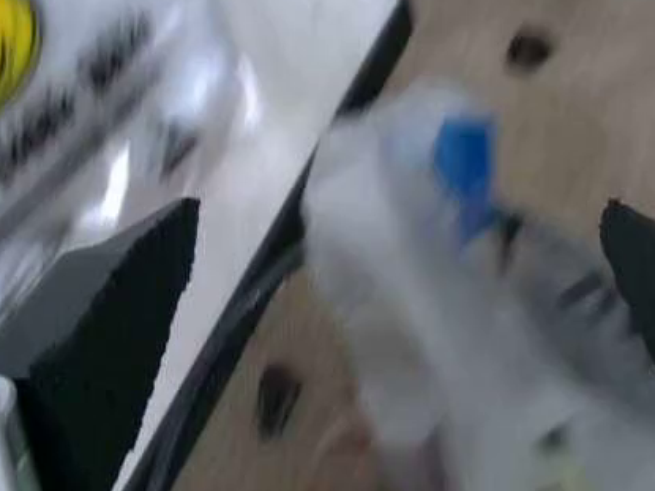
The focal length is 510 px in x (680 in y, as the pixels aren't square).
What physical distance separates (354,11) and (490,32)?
19.4 cm

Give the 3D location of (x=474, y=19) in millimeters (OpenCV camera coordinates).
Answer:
(214, -246, 724)

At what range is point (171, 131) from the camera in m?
0.421

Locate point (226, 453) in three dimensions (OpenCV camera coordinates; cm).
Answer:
(-10.6, 16.6, 55.8)

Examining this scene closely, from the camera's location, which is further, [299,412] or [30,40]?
[299,412]

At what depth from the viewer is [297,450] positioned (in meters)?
0.530

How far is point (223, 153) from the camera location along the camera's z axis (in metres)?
0.459

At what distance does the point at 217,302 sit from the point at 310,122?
20.4 centimetres

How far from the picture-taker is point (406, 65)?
73.5 cm

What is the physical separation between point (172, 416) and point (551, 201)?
0.437m

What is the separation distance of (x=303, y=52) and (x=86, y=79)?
0.965ft

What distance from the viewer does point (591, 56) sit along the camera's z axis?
0.606 m

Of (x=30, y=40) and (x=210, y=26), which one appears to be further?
(x=210, y=26)

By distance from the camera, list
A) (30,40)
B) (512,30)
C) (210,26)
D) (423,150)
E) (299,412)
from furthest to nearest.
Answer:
(512,30) > (299,412) > (210,26) > (30,40) > (423,150)

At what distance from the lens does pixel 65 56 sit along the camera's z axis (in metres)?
0.359

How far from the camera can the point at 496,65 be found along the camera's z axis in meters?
0.663

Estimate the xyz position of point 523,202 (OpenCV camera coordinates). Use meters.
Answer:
(0.214, -0.035, 0.547)

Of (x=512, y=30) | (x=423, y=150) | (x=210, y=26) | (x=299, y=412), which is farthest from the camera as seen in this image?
(x=512, y=30)

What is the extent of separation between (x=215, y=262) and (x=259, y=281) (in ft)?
0.236

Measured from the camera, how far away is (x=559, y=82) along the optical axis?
60.5cm

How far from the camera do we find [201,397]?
579mm

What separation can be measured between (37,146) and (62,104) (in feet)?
0.090

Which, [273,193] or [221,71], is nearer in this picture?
[221,71]
